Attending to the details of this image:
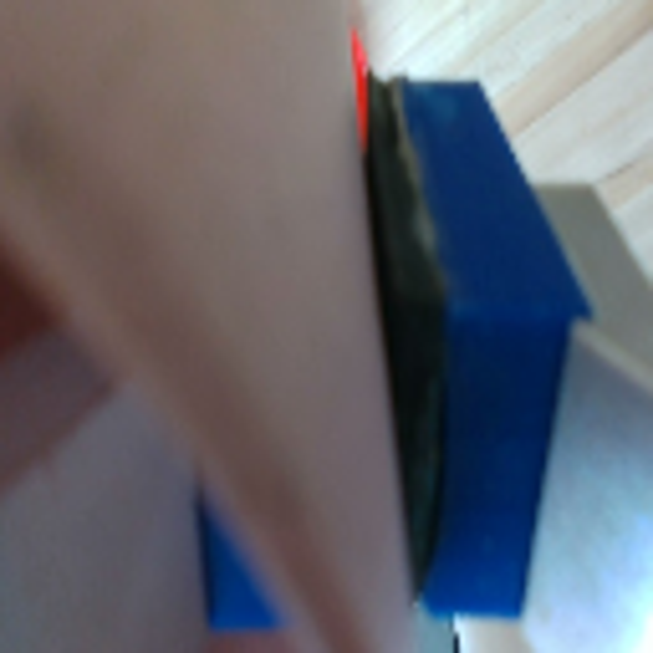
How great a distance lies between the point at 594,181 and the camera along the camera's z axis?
23.67 inches

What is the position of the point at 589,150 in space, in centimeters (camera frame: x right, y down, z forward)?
(24.2, -12.1, 58.8)

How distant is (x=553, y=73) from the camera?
22.02 inches

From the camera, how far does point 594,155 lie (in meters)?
0.590

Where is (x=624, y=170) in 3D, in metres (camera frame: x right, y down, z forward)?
(0.279, -0.108, 0.597)

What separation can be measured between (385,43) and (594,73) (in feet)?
0.610

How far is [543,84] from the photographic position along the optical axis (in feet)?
1.847

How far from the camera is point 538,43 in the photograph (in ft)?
1.801

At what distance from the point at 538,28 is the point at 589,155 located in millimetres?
107

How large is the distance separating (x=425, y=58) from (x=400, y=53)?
23 millimetres

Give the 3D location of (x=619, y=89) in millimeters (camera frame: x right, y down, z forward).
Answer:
(260, -157, 565)

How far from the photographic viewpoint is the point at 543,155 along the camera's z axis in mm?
589

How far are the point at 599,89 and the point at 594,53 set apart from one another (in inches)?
1.00

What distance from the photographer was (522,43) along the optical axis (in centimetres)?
54.9

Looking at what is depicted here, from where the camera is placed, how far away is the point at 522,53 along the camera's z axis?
1.811ft

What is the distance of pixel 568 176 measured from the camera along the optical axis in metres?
0.598
